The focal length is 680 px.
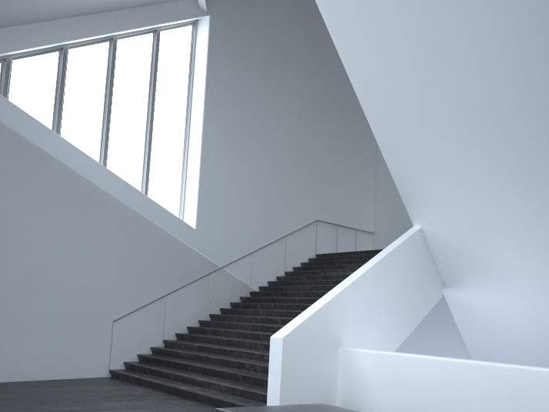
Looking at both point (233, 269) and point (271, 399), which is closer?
point (271, 399)

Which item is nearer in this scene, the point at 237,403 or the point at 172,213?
the point at 237,403

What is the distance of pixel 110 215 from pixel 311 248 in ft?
25.0

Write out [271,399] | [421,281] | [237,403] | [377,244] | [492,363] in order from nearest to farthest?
1. [492,363]
2. [271,399]
3. [237,403]
4. [421,281]
5. [377,244]

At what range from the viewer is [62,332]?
48.8 feet

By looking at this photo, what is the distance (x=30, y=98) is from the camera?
15373 millimetres

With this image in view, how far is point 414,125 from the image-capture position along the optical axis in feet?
40.8

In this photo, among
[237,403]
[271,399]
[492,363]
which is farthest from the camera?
[237,403]

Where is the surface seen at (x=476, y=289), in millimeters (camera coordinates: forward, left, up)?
(15463, -4664, -1926)

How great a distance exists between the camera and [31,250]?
14.5 metres

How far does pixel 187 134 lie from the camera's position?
61.2ft

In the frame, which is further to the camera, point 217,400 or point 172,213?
point 172,213

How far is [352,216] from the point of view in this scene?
23.5m

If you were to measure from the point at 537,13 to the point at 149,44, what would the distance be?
458 inches

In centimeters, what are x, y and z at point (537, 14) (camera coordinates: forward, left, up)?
(854, -333, 242)

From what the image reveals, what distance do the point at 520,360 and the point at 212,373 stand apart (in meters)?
8.09

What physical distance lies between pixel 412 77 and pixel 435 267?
19.8 feet

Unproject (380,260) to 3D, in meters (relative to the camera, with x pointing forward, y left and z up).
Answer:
(13.28, -2.08, -1.08)

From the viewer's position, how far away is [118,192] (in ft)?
53.2

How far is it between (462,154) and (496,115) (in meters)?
1.54

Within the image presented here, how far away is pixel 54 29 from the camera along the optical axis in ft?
50.0

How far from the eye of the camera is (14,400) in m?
11.4

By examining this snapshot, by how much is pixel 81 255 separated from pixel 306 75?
394 inches
